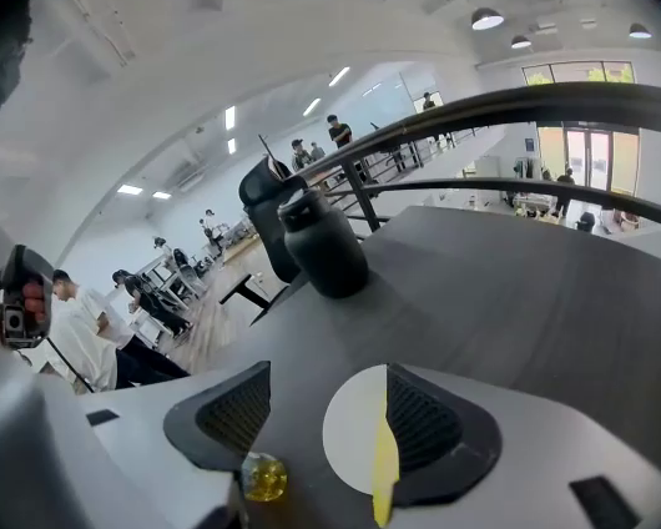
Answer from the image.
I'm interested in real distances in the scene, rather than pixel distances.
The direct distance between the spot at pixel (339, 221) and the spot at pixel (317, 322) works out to 8 inches.
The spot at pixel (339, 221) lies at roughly 13 inches from the camera.
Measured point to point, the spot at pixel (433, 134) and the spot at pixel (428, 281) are 16 inches apart.
